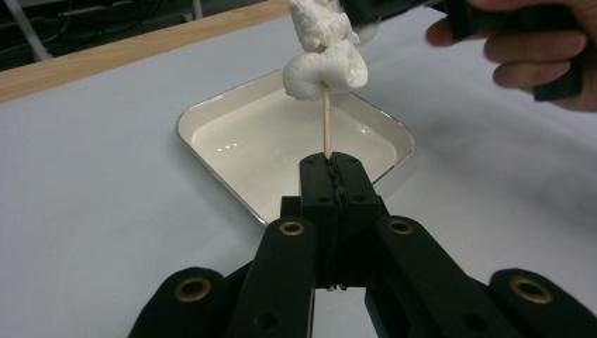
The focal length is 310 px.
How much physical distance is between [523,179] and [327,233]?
9.80 inches

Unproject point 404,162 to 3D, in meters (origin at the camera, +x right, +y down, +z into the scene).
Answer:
(0.089, -0.006, 0.255)

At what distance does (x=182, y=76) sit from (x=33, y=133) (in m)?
0.135

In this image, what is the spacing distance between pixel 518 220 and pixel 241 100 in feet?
0.803

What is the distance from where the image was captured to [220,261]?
18.7 centimetres

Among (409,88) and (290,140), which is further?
(409,88)

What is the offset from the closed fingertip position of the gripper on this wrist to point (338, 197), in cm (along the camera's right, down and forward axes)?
(0.1, 0.0, -2.9)

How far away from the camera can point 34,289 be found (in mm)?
168

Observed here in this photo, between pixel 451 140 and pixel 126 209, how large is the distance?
0.891ft

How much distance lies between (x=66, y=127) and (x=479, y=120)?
37.6cm

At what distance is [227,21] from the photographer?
1.473 ft

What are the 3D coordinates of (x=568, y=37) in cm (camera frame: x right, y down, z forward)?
(15.8, -7.7, 17.8)

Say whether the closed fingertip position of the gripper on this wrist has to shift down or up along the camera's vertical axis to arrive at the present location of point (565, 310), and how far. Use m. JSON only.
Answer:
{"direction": "down", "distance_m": 0.017}

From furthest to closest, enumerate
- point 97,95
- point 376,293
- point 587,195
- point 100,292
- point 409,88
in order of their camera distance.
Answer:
point 409,88 > point 97,95 > point 587,195 > point 100,292 > point 376,293

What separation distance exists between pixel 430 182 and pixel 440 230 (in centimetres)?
4.4

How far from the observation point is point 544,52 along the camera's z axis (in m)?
0.183

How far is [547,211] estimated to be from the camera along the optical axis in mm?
231

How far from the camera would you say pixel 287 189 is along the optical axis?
0.740 feet

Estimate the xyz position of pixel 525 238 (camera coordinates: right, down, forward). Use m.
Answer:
(0.160, 0.049, 0.213)

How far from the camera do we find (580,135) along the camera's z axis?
0.974 feet

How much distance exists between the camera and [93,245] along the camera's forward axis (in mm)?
187

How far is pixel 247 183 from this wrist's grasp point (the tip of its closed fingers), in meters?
0.122

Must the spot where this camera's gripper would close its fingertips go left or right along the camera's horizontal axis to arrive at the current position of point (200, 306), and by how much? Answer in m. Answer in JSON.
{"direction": "left", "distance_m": 0.027}

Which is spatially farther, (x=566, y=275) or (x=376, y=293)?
(x=566, y=275)

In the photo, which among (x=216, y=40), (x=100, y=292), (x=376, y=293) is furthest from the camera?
(x=216, y=40)

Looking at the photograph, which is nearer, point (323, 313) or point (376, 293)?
point (376, 293)

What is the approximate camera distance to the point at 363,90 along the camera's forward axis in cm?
32.0
